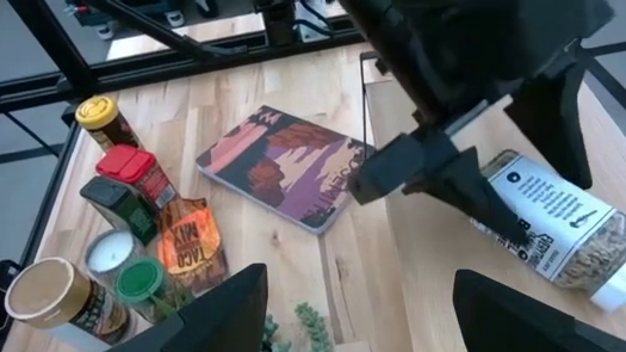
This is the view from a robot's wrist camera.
**If this photo were flipped vertically, which side of the seasoning jar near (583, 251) would the maroon book appear on, right or left?**
left

**Ignoring the half of the frame that the seasoning jar is in, which half remains to look at, right or left?**
left

**Raising the minimum range of a depth filter until one of the maroon book or the seasoning jar is dropped, which goes first?**
the seasoning jar

**In 'the seasoning jar is ___ the camera than the maroon book', which phrase, farther from or closer to, would make the sentence wrong?**
farther from

**In top-left-origin pixel coordinates, is the y of the seasoning jar minus the y of the maroon book positive or negative?**
positive

